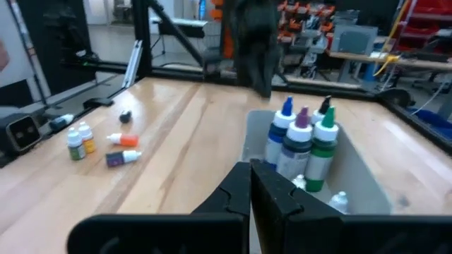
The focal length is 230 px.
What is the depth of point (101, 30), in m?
4.301
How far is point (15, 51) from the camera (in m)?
1.841
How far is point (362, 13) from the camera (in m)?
3.599
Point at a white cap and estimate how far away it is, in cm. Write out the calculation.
Location: (299, 134)
Edges: (287, 130), (311, 134)
Size in the image = √((311 - 287)² + (134 - 130)²) = 24 px
Actual size ≈ 2.8 cm
Depth = focal length · actual size / size in the image = 230 · 2.8 / 24 = 26.8 cm
